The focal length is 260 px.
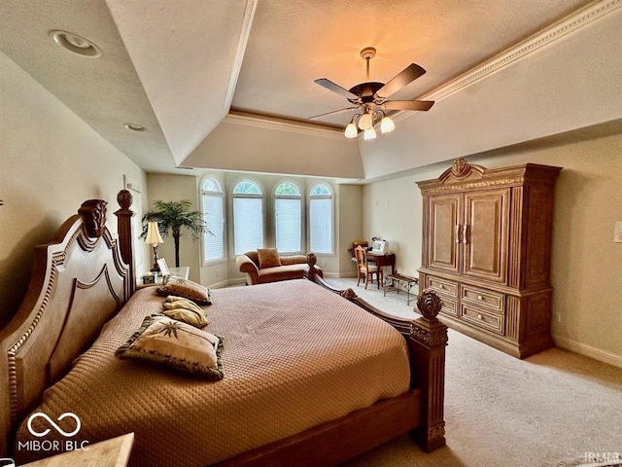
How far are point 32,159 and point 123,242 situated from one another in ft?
4.21

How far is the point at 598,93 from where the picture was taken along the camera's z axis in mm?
2188

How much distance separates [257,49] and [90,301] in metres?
2.48

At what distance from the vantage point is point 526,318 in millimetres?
2836

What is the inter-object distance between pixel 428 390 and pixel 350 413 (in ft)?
1.80

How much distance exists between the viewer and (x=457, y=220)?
3.45 meters

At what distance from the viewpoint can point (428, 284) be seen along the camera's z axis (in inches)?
155

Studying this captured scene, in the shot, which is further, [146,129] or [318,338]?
[146,129]

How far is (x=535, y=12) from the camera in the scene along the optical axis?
6.59 ft

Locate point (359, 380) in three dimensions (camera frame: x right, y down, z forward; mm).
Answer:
(275, 840, 1486)

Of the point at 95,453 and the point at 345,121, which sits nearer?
the point at 95,453

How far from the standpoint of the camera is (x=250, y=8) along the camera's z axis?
1818 mm

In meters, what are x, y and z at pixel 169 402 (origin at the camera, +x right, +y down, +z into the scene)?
(-0.61, 0.72, 1.12)

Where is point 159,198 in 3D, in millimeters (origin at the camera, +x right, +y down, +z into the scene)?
(-2825, -645, 4867)

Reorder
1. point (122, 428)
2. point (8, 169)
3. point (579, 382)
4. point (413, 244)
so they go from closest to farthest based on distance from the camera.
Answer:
1. point (122, 428)
2. point (8, 169)
3. point (579, 382)
4. point (413, 244)

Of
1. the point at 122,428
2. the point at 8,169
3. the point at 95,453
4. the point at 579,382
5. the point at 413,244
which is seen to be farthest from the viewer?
the point at 413,244

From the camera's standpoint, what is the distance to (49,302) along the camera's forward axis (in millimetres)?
1188

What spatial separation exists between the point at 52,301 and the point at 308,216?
221 inches

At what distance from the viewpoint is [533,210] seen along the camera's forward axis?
286 cm

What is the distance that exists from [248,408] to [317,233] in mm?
5595

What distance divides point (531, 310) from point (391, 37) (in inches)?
125

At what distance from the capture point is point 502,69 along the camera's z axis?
2596 millimetres
